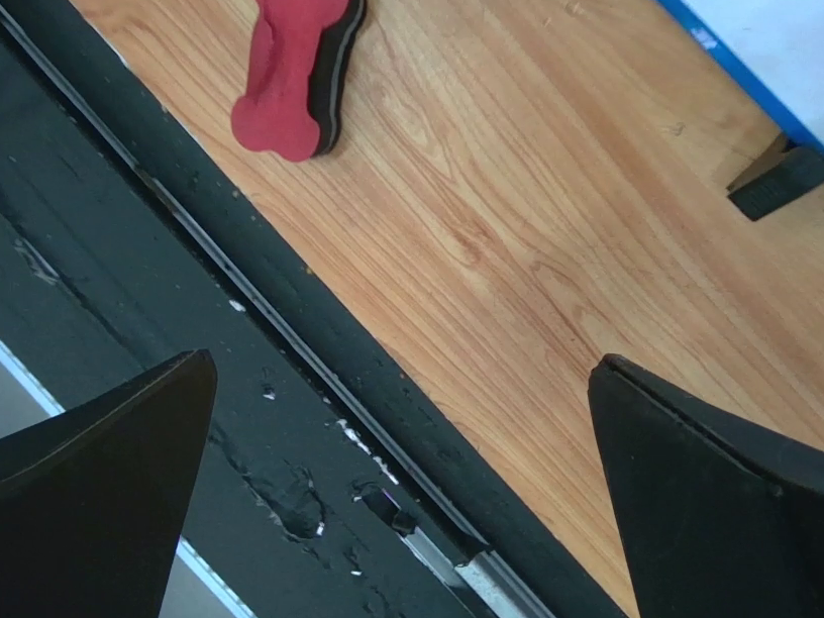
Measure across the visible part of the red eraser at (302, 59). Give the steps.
True size ≈ 3.5 cm
Opposite edges: (251, 48), (344, 68)
Size in the image = sqrt((344 - 251)^2 + (68 - 48)^2) = 95 px
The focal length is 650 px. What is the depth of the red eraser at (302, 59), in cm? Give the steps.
Distance from the camera = focal length * true size / size in the image = 650 * 3.5 / 95 = 23.9 cm
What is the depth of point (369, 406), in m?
0.30
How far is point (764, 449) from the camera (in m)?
0.09
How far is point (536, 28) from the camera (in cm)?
23.4
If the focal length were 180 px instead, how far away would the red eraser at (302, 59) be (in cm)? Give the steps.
Distance from the camera = focal length * true size / size in the image = 180 * 3.5 / 95 = 6.6 cm
